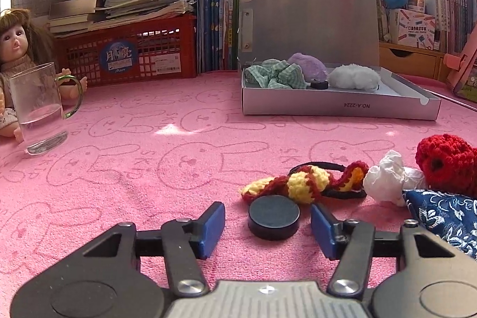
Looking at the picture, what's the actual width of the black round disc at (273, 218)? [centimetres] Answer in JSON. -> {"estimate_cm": 3.1}
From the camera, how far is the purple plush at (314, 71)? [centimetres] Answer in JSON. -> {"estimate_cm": 41.5}
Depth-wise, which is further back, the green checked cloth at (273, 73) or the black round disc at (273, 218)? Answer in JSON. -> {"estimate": "green checked cloth"}
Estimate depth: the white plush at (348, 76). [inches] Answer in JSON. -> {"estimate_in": 17.3}
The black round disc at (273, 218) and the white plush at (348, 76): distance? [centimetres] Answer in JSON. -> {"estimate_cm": 35.8}
